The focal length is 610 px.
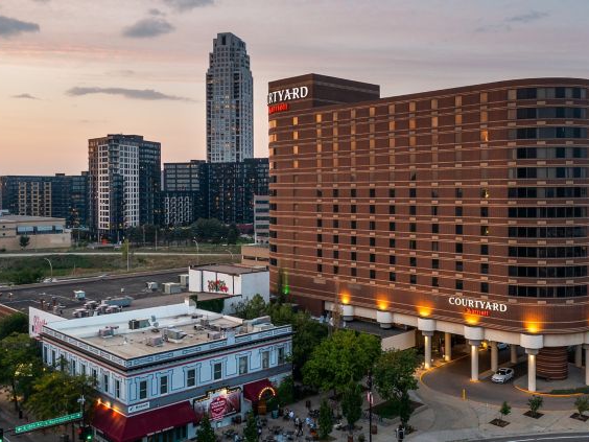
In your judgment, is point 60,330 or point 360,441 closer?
point 360,441

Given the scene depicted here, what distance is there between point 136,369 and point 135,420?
5306 millimetres

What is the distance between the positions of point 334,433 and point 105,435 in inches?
989

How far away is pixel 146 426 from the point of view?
64382 mm

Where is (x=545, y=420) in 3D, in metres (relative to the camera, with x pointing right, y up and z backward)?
(30.30, -24.10, -72.60)

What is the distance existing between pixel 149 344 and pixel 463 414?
3948 cm

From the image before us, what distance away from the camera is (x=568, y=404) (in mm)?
78091

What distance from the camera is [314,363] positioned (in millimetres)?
76700

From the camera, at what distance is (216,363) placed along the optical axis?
7194cm

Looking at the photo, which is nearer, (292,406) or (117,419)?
(117,419)

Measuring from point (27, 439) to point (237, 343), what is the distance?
25465mm

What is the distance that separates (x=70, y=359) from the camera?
73.6 meters

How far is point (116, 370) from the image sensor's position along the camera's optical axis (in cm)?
6481

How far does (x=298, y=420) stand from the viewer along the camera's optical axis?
71.3 meters

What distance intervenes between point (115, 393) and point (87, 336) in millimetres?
14466

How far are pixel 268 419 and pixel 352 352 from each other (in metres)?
13.2

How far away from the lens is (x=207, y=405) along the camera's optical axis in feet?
232

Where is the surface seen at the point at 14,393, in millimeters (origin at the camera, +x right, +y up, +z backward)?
(-34898, -21500, -76670)

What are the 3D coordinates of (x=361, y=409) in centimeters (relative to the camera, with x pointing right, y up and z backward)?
(834, -2330, -7505)

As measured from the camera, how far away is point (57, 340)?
76.1 metres
